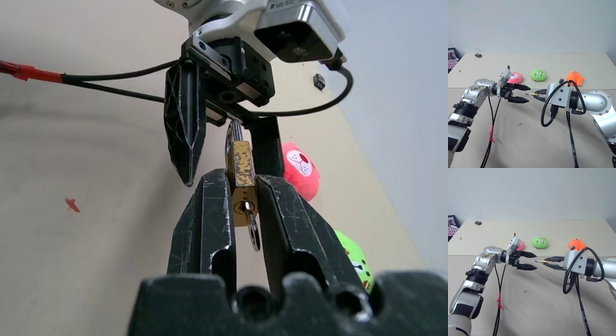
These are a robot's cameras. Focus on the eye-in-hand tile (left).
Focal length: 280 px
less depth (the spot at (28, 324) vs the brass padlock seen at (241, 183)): the brass padlock seen at (241, 183)
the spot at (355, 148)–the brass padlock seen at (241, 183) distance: 61.3 centimeters
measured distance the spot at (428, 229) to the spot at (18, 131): 63.7 centimeters
